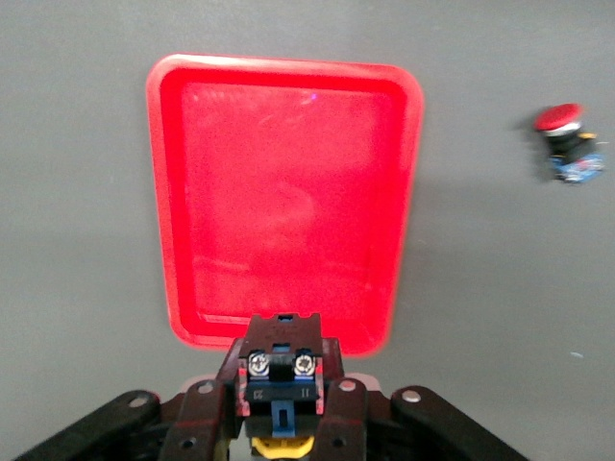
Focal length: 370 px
So how far away from us is the point at <281, 361> in this picture? Answer in a sentence.
=> The scene depth at the point at <281, 361> is 12.0 cm.
What's the camera's distance to the spot at <545, 441>? Answer in a sentence.
=> The range from the camera to the spot at <545, 441> is 54.5 cm.
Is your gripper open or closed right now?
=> It looks open.
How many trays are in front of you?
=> Just one.
Is the red tray at <288, 192> in front of the spot at <51, 344>, as seen from the camera?
=> yep
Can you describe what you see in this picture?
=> My black gripper is over a grey surface that holds an empty red tray, with a red-topped push button with black and blue parts off to the right.
